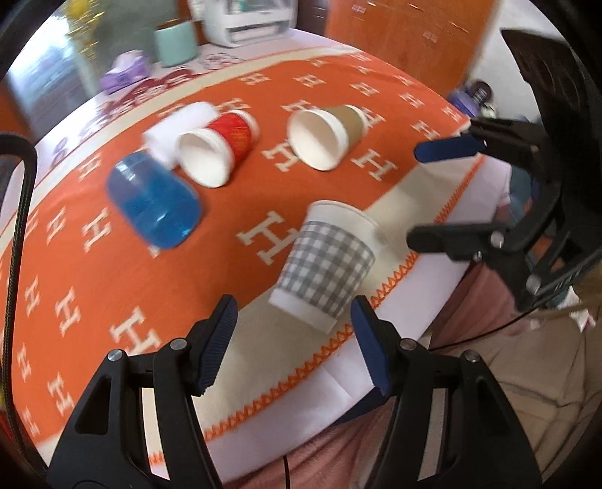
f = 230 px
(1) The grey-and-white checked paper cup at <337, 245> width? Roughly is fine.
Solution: roughly 59 mm
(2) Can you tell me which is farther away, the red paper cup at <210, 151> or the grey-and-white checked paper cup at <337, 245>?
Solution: It would be the red paper cup.
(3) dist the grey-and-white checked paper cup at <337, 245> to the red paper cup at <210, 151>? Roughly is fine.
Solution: 167 mm or so.
